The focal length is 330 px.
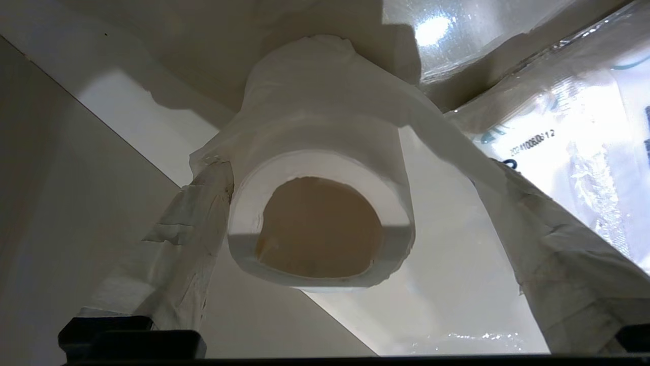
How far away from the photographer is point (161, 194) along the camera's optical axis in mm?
212

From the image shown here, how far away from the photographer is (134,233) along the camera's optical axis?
0.756ft

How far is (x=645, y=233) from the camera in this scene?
0.169 meters

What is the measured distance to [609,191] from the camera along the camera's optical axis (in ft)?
0.502

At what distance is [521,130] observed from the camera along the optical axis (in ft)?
0.458

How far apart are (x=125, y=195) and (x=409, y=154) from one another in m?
0.182

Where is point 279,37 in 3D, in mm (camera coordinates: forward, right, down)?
(159, -22, -73)

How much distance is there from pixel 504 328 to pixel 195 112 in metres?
0.329

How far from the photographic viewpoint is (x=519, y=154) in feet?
0.477

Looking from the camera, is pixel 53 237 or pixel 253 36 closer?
pixel 253 36

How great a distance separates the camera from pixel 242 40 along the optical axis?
16.0 centimetres

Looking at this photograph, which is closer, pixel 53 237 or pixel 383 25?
pixel 383 25

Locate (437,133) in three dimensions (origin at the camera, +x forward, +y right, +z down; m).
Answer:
(0.161, 0.056, -0.027)

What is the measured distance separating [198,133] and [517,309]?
30.2 cm

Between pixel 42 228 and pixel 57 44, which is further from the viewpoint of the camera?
pixel 42 228

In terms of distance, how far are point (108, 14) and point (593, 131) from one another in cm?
22.4

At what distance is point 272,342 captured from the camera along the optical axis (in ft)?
1.031
